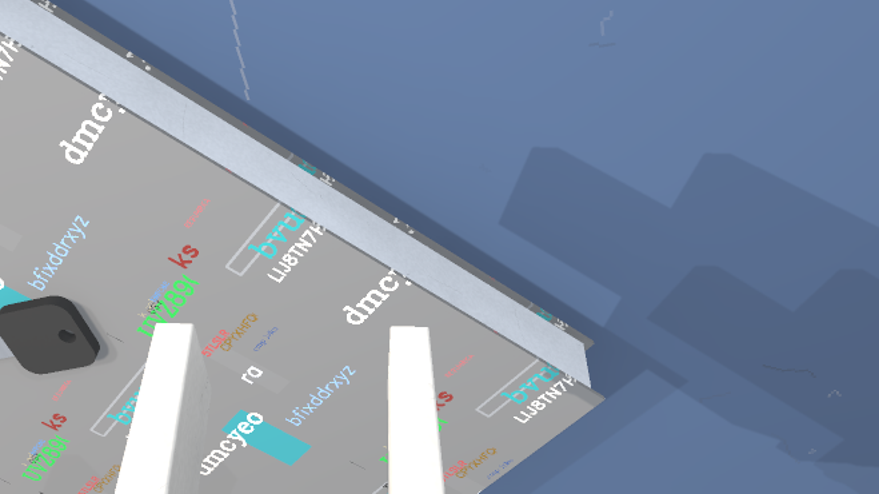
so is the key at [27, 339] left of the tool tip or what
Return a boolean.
true
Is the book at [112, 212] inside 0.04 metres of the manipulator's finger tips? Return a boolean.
false
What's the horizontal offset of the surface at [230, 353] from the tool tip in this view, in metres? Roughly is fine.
0.02 metres to the left to line up with the surface at [230, 353].
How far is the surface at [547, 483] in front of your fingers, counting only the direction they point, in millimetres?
Estimated 31 millimetres.
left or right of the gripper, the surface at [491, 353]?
That's right.
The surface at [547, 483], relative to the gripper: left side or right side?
I'm going with right.
